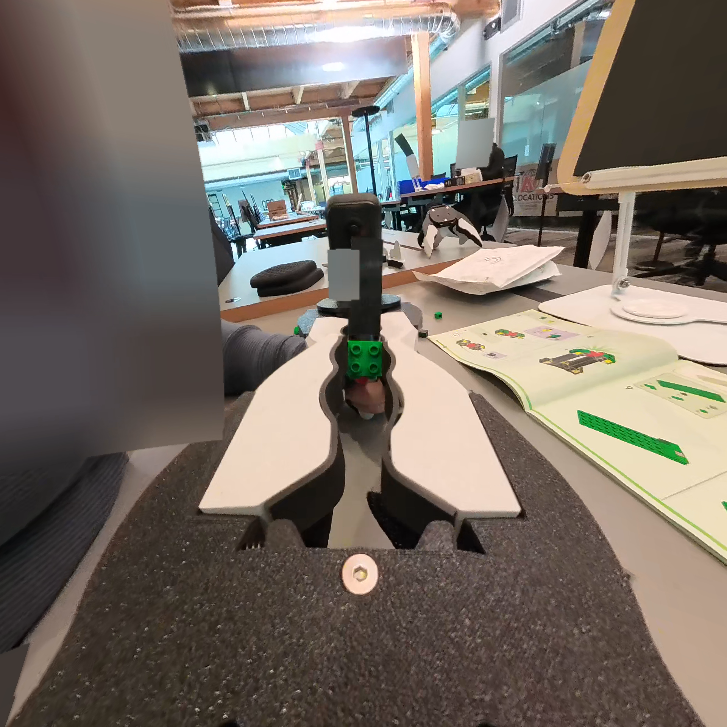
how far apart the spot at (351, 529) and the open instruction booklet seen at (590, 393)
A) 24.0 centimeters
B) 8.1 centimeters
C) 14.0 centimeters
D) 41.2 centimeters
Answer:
A)
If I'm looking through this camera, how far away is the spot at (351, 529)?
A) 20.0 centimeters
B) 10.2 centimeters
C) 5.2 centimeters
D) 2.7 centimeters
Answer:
A)
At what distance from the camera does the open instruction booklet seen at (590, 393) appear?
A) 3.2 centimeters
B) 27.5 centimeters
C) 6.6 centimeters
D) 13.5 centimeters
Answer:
B)
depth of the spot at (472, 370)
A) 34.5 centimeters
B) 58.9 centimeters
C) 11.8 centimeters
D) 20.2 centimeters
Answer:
A)
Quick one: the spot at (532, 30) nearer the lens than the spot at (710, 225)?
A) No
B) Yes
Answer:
A)
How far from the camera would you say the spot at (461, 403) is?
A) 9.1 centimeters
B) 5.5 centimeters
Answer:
A)
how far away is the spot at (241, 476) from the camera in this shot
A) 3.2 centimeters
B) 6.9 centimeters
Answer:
B)
